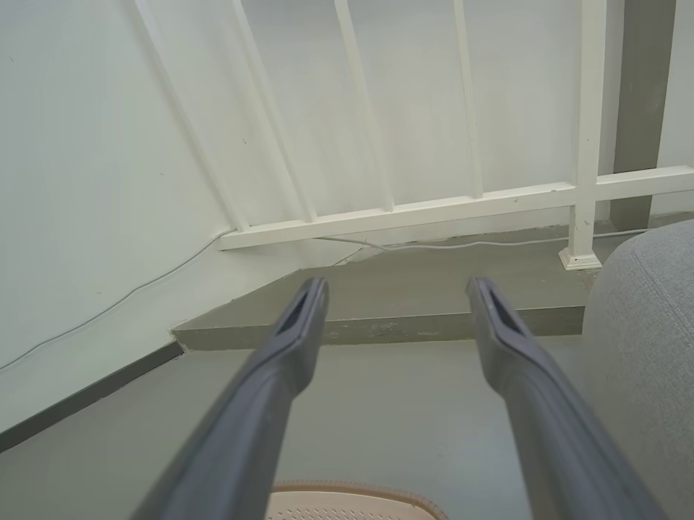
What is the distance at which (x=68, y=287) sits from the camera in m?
0.832

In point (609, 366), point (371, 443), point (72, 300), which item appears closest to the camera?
point (609, 366)

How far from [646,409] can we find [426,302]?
0.500 meters

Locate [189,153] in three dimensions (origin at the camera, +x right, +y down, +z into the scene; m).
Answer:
(-0.362, -0.247, 0.852)

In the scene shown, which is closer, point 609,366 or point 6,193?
point 609,366

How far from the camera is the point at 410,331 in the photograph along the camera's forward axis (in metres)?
0.751

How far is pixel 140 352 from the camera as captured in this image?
95.3 centimetres

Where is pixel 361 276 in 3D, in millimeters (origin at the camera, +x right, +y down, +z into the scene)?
(40, 44, 936)

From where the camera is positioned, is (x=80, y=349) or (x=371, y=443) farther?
(x=80, y=349)

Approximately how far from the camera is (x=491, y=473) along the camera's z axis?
0.490m

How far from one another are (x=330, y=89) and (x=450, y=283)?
1.850 feet

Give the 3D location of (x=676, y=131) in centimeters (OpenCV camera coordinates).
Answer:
(70.9, -27.8, 66.8)

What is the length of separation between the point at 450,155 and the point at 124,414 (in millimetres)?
997

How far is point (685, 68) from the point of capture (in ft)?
1.991

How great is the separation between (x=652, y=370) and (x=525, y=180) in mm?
691

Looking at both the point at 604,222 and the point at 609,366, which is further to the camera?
the point at 604,222

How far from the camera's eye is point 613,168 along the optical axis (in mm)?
812

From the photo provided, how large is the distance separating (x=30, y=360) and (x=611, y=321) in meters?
1.123

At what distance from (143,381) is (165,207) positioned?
1.467 ft

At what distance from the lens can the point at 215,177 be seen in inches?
34.11

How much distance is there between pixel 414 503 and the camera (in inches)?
14.48

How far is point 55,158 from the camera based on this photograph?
747 mm

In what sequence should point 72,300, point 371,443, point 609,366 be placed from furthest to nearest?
point 72,300
point 371,443
point 609,366
